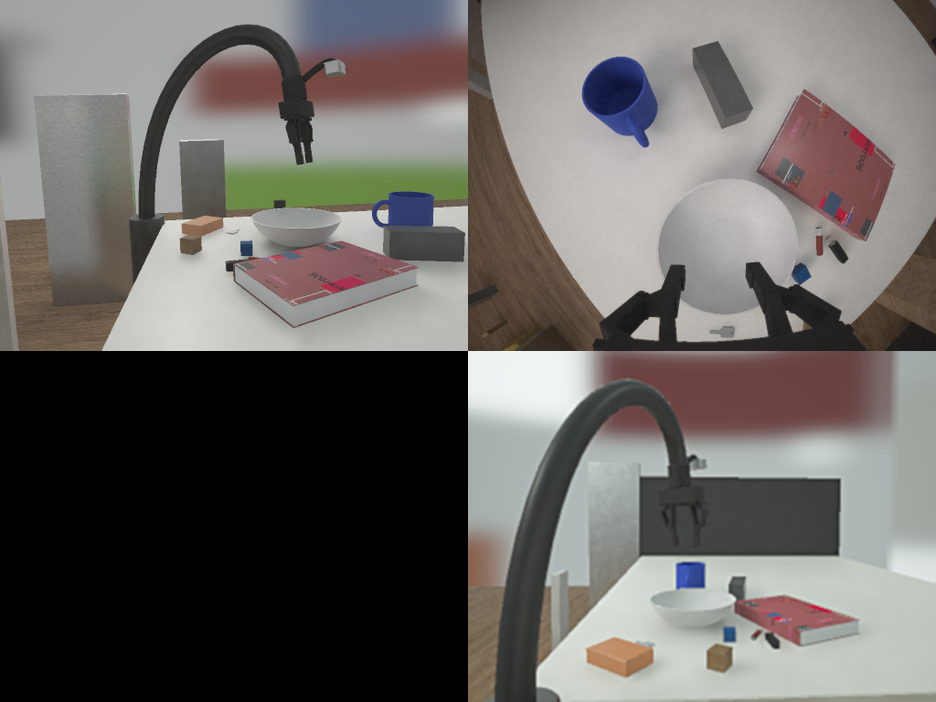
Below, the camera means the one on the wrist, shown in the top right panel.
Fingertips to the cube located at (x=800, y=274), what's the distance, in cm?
It measures 20.1 centimetres.
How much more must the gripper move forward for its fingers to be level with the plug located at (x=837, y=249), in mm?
139 millimetres along the approach axis.
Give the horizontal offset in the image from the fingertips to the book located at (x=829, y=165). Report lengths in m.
From here, 0.178 metres to the right.
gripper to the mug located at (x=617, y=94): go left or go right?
Left for the mug located at (x=617, y=94).
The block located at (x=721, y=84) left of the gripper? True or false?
False
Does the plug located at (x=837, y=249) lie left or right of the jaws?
Right, as far as I can tell.
